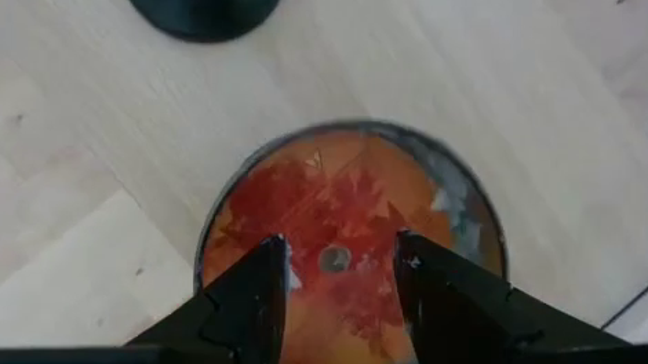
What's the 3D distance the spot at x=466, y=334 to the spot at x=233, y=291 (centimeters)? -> 3.8 cm
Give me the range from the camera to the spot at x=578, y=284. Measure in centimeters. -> 21.7 cm
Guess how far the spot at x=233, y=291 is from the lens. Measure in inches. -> 2.9 in
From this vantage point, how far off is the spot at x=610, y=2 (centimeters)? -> 36.8 cm
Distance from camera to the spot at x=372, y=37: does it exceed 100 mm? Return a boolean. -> True
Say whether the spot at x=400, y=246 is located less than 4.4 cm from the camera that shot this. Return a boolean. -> False
